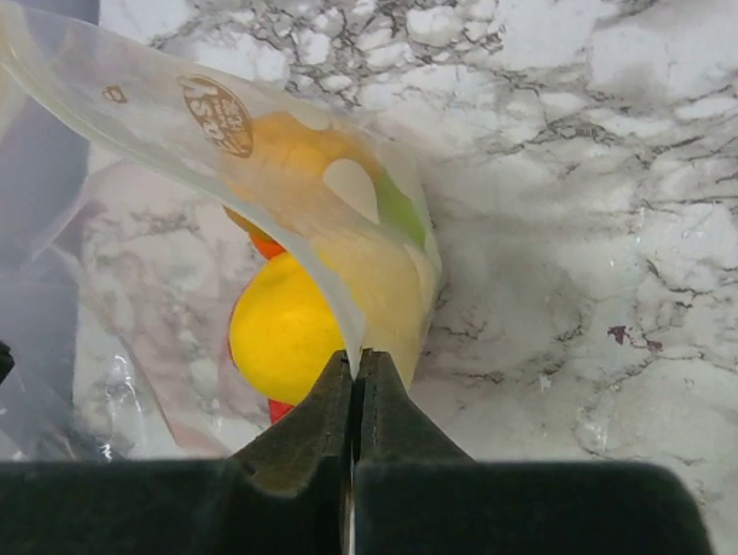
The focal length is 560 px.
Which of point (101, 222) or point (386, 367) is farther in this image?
point (101, 222)

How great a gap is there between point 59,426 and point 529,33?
1.897 ft

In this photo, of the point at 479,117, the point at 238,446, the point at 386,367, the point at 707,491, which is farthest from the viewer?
the point at 238,446

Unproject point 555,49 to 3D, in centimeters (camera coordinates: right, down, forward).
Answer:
(9.6, -11.8, 28.6)

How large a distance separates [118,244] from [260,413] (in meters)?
0.234

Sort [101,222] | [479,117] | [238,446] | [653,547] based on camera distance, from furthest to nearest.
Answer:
[101,222], [238,446], [479,117], [653,547]

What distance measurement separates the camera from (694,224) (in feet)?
0.811

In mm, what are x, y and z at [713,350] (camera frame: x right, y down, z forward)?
(155, 33, 242)

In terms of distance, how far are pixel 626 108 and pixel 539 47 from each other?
0.058m

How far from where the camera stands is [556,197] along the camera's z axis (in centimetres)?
28.5

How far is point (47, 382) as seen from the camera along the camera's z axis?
592 mm

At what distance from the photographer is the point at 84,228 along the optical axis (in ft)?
1.865

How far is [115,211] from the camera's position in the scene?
53.4 cm

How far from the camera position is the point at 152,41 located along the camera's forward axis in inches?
19.62

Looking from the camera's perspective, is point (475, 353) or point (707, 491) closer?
point (707, 491)

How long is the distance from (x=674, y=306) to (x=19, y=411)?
61.0 centimetres

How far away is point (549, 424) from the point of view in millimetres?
286

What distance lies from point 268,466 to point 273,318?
0.115 m

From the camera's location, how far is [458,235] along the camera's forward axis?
12.54 inches

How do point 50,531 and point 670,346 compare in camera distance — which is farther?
point 670,346

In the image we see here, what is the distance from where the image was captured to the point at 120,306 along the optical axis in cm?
53.1

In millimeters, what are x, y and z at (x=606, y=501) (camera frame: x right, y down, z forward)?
(13, 13, 30)
